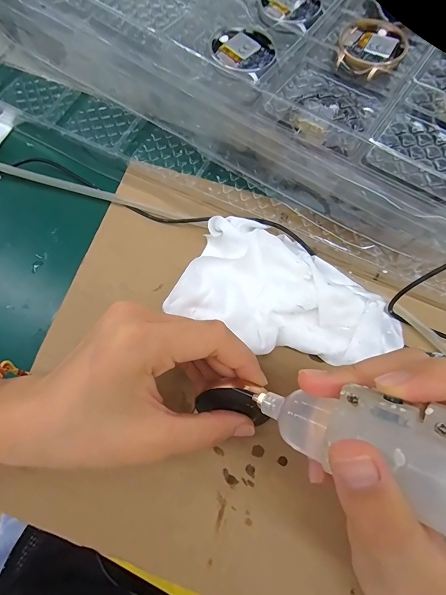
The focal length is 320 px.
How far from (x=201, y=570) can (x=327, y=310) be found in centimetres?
17.2

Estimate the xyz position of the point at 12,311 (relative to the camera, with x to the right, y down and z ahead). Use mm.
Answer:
(-157, 10, 232)

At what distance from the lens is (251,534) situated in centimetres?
19.0

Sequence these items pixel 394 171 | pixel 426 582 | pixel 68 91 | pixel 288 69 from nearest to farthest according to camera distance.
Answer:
pixel 426 582, pixel 394 171, pixel 288 69, pixel 68 91

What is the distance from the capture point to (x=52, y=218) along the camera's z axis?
9.88 inches

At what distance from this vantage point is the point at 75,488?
0.20m

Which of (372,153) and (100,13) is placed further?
(100,13)

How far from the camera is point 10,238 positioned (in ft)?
0.81

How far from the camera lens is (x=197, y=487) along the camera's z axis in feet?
0.64

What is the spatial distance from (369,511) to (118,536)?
0.16m

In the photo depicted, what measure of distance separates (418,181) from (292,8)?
0.15 metres

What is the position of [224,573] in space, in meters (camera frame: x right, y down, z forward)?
(0.001, 0.159, 0.185)

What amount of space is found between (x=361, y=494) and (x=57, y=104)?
35.2 centimetres

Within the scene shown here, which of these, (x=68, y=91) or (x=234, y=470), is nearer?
(x=234, y=470)

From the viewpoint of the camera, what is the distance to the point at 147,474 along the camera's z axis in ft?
0.65

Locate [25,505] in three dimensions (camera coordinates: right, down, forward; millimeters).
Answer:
(-124, 129, 196)

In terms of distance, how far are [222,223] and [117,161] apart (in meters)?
0.12

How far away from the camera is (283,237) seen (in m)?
0.23

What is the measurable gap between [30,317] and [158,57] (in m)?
0.20

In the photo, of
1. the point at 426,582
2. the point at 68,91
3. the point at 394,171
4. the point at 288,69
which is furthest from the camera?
the point at 68,91

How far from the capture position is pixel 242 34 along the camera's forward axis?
0.696 feet

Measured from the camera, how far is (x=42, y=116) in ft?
0.91

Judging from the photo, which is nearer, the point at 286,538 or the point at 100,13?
the point at 286,538
